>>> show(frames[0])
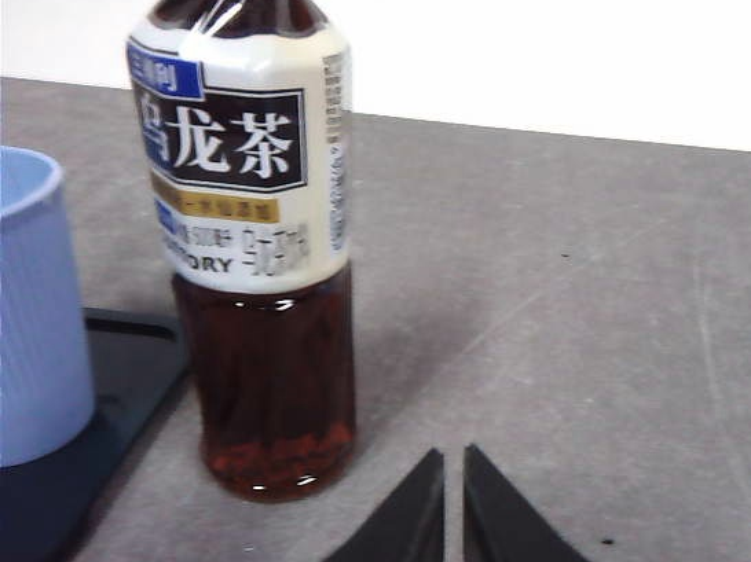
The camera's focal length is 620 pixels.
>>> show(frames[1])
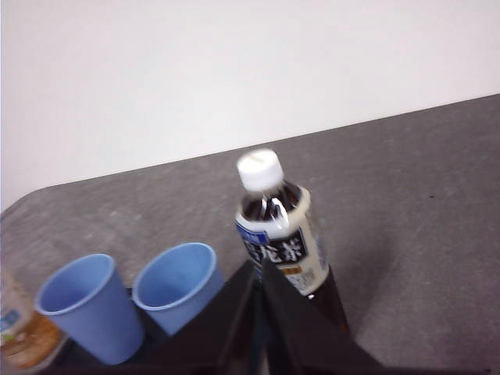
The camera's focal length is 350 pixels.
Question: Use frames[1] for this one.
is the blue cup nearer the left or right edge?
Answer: Left.

